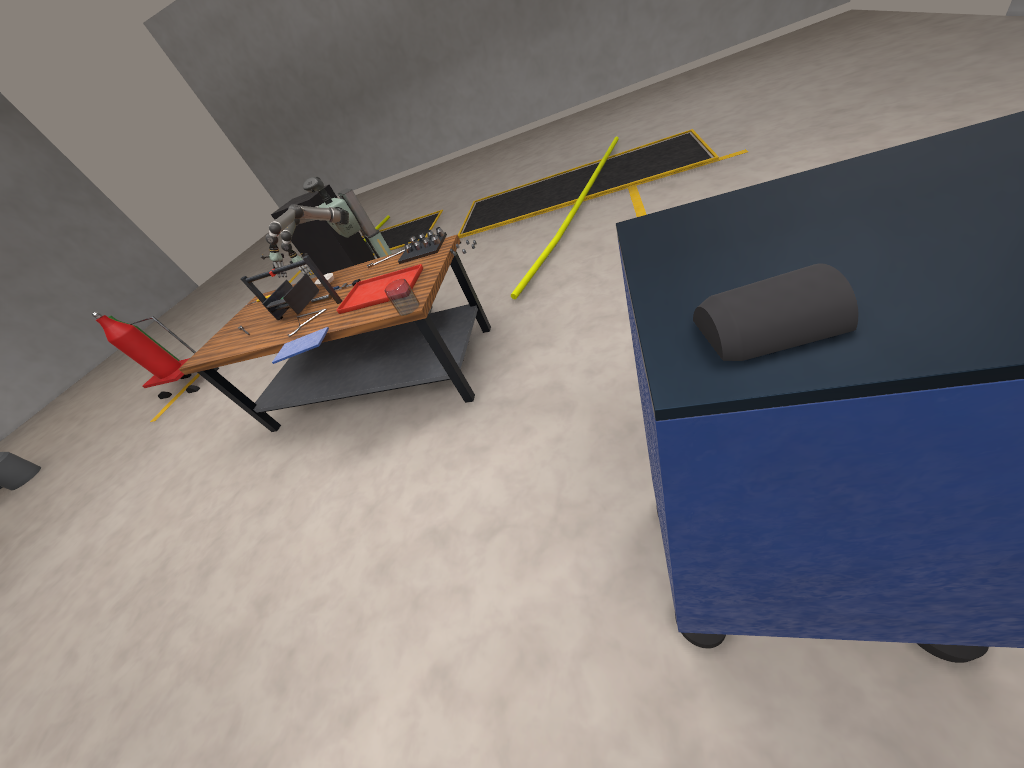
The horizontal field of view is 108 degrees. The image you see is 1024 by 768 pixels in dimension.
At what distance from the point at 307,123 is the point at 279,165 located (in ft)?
5.337

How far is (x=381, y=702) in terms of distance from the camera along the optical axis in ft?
5.282

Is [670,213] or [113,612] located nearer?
[670,213]

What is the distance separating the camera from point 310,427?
126.86 inches

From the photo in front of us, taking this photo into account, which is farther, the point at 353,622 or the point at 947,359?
the point at 353,622

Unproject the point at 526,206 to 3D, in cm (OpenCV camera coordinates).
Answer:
(20.2, -247.0, 517.9)

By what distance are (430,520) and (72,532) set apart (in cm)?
363.7

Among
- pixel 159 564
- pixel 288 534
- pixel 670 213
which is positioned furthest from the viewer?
pixel 159 564

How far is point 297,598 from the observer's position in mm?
2099

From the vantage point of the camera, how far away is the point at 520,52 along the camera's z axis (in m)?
8.335

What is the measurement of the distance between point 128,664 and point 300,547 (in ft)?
3.580

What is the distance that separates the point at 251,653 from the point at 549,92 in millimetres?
10985

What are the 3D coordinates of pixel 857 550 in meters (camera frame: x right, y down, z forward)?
(0.670, 0.323, 0.722)

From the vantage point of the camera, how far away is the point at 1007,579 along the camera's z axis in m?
0.743

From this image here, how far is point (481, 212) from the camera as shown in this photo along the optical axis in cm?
563.3

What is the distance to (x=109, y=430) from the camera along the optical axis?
4.587 meters

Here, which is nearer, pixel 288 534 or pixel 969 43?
pixel 288 534

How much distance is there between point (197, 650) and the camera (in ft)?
6.814

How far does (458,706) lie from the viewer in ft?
4.958

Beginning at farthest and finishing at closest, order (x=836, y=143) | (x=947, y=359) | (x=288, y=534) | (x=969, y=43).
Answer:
(x=969, y=43), (x=836, y=143), (x=288, y=534), (x=947, y=359)

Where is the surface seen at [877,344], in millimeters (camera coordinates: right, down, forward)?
(449, -49, 457)

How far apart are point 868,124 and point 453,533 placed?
5.421 meters

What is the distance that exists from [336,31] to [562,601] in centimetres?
1195.7
